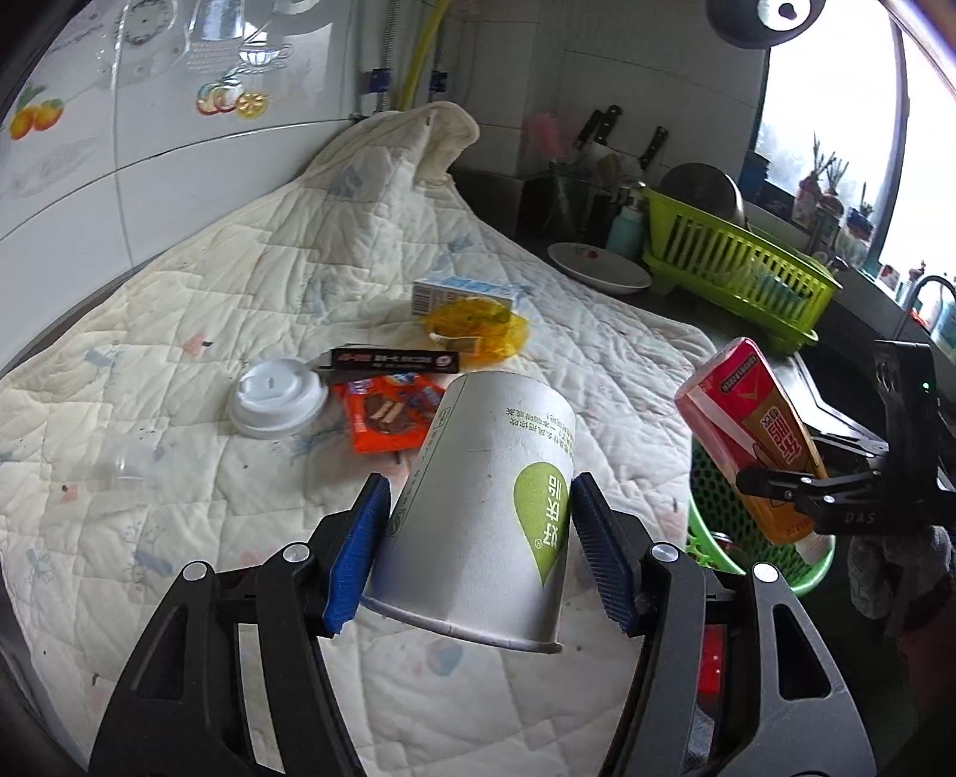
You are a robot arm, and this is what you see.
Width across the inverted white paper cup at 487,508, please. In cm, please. Around 4.9 cm.
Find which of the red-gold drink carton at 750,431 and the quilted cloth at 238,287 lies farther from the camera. The quilted cloth.
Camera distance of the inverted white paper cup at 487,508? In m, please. Around 0.091 m.
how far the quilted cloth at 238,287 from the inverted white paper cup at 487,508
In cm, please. Around 39.3 cm.
